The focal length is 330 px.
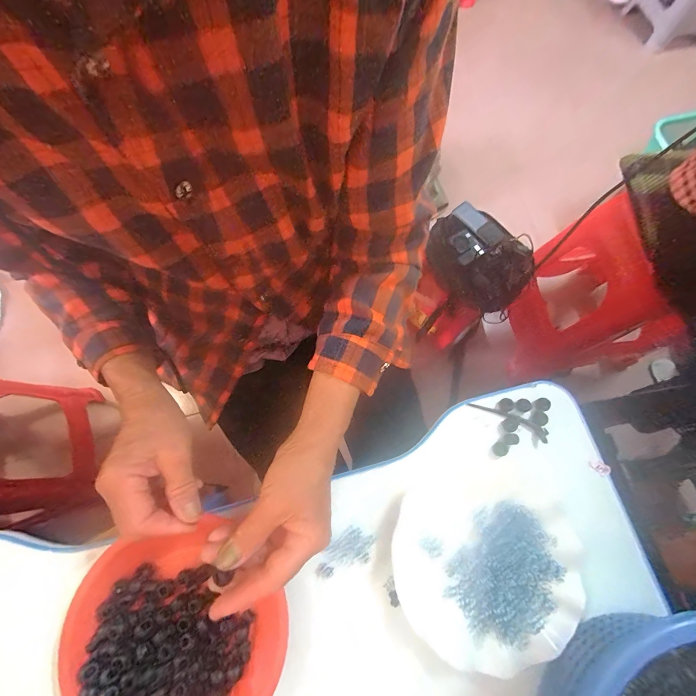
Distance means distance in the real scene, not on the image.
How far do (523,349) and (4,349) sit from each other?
1.616m

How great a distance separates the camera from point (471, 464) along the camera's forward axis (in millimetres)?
371

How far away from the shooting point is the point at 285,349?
1.437 ft

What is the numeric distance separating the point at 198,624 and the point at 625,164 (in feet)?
3.337

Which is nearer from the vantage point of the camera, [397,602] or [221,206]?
[221,206]

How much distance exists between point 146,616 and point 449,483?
325mm

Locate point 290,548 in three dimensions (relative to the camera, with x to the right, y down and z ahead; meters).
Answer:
(-0.044, 0.155, 0.251)

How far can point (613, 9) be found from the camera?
157.1 centimetres

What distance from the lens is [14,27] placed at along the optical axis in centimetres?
14.0

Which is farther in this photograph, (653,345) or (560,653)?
(653,345)

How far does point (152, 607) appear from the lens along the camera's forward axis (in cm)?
30.8

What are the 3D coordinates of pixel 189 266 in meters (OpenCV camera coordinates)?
(-0.139, -0.072, 0.294)

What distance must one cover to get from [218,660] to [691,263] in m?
0.899

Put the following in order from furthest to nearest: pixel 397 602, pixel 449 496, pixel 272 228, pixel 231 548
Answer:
1. pixel 449 496
2. pixel 397 602
3. pixel 272 228
4. pixel 231 548

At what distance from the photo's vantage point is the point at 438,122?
0.260 metres

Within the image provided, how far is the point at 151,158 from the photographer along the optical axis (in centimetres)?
19.5

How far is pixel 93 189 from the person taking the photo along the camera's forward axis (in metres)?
0.221

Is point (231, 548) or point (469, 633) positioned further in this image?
point (469, 633)

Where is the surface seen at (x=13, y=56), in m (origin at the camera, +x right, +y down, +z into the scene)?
(-0.144, -0.126, 0.148)

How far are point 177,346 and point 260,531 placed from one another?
27.5cm

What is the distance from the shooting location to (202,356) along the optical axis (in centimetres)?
43.9

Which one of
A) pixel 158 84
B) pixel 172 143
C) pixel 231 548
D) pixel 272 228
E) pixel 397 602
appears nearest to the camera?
pixel 158 84

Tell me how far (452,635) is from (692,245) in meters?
0.725
